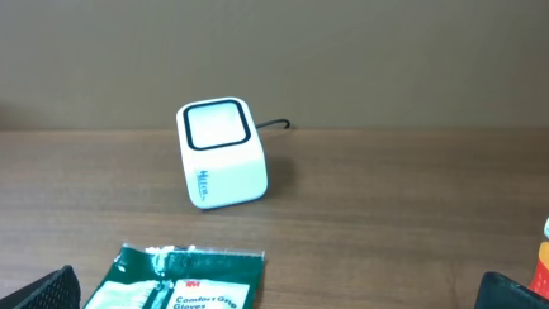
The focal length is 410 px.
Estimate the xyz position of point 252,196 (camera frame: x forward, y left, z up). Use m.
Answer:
(0.467, 0.024, -0.048)

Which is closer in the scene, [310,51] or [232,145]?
[232,145]

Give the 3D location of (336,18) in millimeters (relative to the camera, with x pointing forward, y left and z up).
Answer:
(555, -85, 186)

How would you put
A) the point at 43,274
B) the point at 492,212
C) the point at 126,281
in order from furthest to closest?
the point at 492,212
the point at 43,274
the point at 126,281

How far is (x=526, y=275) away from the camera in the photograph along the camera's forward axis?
1.110ft

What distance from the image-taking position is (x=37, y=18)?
63.0 centimetres

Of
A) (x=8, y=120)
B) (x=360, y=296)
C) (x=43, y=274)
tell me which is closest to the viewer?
(x=360, y=296)

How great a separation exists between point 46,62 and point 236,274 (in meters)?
0.524

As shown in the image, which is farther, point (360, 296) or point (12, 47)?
point (12, 47)

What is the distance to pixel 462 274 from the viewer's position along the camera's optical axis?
1.134 feet

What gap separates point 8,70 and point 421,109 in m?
0.673

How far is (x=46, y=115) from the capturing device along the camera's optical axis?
717 millimetres

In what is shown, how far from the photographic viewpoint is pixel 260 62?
0.604 metres

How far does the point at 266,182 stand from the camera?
1.527 feet

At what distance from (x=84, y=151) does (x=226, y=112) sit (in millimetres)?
271

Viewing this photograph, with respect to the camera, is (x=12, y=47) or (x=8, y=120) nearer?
(x=12, y=47)

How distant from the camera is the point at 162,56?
0.626 m

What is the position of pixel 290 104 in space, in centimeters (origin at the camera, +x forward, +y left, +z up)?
(62.9, -2.6, 7.7)

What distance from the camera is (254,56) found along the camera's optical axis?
0.602 m

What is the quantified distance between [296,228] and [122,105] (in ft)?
1.341

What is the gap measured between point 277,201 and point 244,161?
6.0cm

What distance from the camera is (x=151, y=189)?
20.21 inches

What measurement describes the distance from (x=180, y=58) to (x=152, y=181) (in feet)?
0.670
